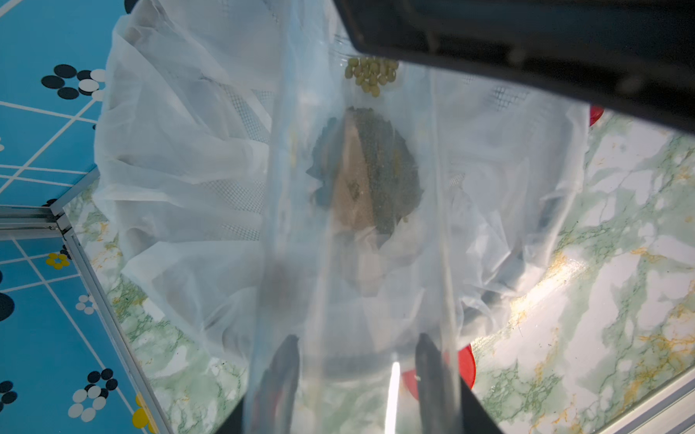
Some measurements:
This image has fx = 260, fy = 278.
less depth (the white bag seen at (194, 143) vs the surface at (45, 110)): white bag seen at (194, 143)
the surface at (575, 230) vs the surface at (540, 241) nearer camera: surface at (540, 241)
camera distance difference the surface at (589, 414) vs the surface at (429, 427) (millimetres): 265
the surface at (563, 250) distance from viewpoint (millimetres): 352
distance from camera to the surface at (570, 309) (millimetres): 350
